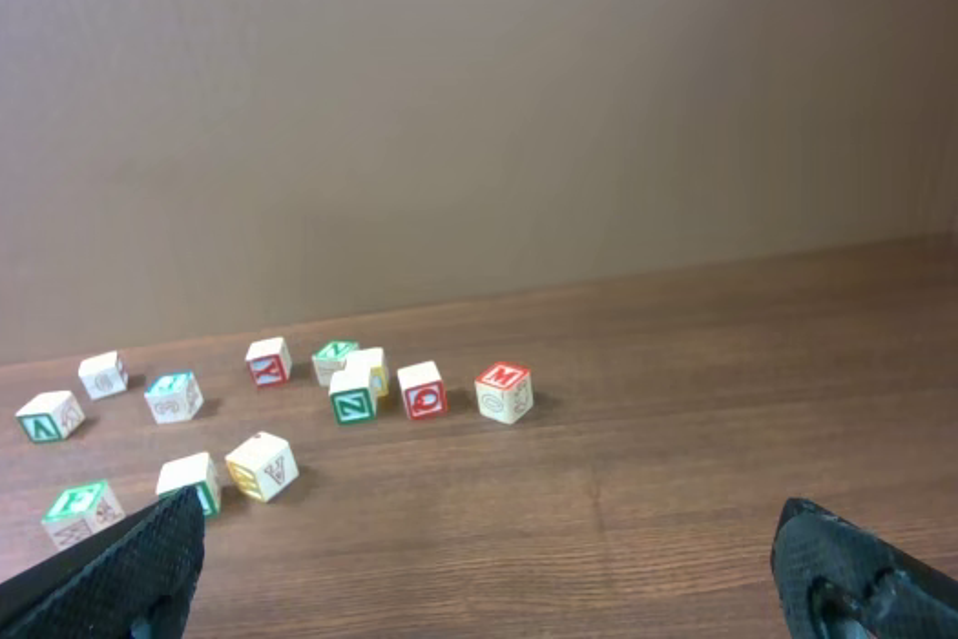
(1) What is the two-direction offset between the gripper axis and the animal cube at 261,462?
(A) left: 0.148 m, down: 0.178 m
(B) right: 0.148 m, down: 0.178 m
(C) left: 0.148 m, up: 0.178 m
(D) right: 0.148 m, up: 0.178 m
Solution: (A) left: 0.148 m, down: 0.178 m
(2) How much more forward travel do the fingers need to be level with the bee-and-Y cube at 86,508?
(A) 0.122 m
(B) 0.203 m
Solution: (B) 0.203 m
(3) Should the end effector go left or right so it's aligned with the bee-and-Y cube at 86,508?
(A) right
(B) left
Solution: (B) left
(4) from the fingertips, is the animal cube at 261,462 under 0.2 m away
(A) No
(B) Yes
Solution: (A) No
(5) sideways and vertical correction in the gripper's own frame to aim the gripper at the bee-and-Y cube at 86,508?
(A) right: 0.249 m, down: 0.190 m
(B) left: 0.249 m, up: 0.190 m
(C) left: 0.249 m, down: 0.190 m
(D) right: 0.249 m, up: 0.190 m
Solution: (C) left: 0.249 m, down: 0.190 m
